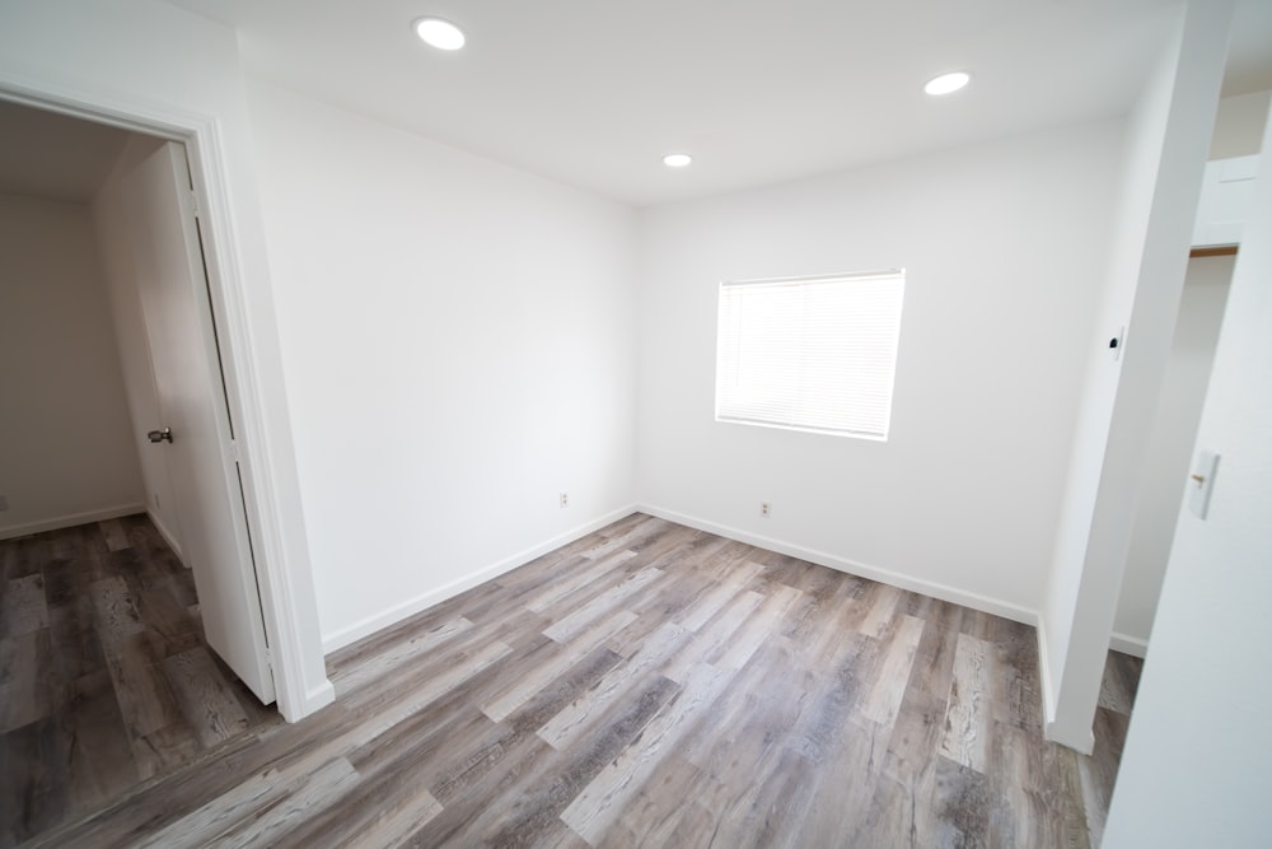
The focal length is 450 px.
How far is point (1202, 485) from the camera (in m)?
0.849
